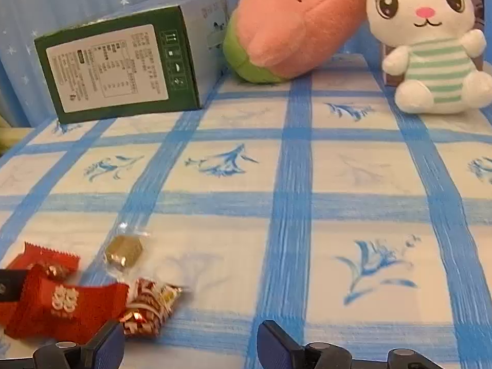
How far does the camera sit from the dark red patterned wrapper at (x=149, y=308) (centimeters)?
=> about 21.0 cm
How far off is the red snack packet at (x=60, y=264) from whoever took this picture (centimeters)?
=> about 25.5 cm
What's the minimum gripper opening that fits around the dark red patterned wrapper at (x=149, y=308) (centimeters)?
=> about 2.3 cm
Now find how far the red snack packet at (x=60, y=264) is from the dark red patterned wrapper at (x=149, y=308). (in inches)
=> about 3.2 in
